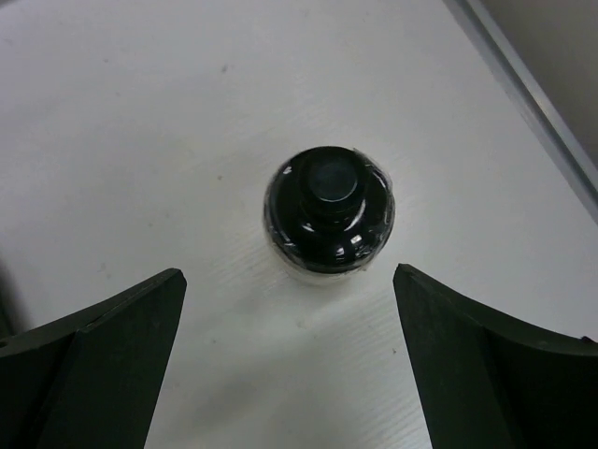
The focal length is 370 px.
The z-distance from the camera to the spot at <132, 382> is 103 millimeters.
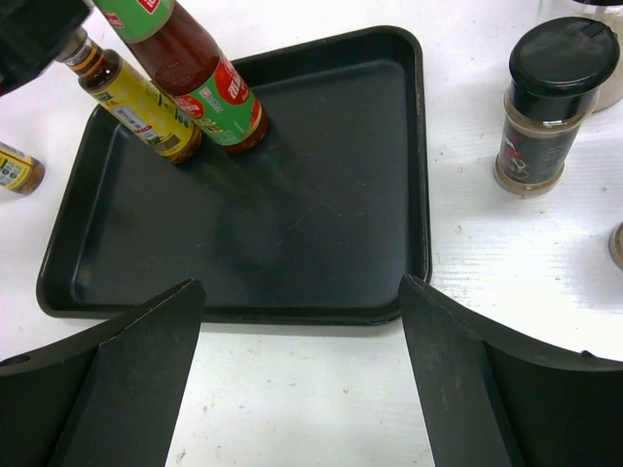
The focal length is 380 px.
The z-distance from the camera to the spot at <228, 224> is 321 millimeters.
